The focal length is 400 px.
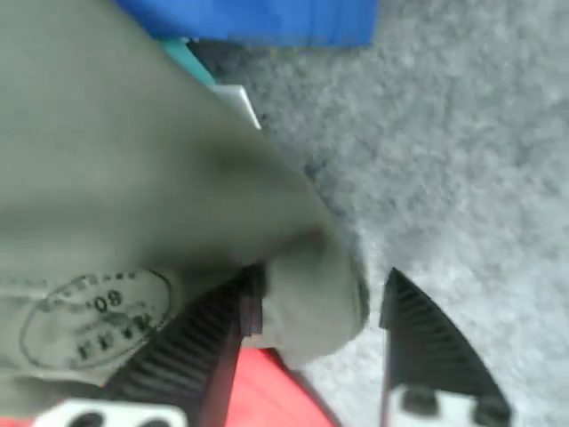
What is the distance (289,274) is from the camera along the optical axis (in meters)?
0.120

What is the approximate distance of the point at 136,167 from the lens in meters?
0.094

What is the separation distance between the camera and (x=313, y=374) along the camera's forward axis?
0.142m

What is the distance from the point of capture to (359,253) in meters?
0.127

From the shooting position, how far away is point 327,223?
0.396ft

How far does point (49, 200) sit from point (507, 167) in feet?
0.398

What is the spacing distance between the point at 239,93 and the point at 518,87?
0.076 m

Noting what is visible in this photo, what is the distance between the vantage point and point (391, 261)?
0.127 metres

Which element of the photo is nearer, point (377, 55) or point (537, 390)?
point (377, 55)

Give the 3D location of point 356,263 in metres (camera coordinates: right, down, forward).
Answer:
(0.023, 0.015, 0.128)

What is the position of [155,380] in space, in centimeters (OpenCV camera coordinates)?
(-2.7, 3.4, 8.4)

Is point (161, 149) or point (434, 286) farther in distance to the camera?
point (434, 286)

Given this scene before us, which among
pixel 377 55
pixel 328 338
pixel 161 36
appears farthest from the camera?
pixel 328 338

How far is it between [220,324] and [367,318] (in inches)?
2.13

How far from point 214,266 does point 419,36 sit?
0.082 metres

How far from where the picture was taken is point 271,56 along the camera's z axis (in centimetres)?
10.8

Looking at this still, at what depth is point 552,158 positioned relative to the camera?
116 millimetres

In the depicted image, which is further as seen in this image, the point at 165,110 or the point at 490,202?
the point at 490,202

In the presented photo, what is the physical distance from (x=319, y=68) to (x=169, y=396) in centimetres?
8.7

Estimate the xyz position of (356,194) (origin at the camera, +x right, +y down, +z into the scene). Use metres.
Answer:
(0.022, -0.006, 0.120)

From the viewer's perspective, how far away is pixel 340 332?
128 mm

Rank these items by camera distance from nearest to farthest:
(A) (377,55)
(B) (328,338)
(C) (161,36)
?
1. (C) (161,36)
2. (A) (377,55)
3. (B) (328,338)

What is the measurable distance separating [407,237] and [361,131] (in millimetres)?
37
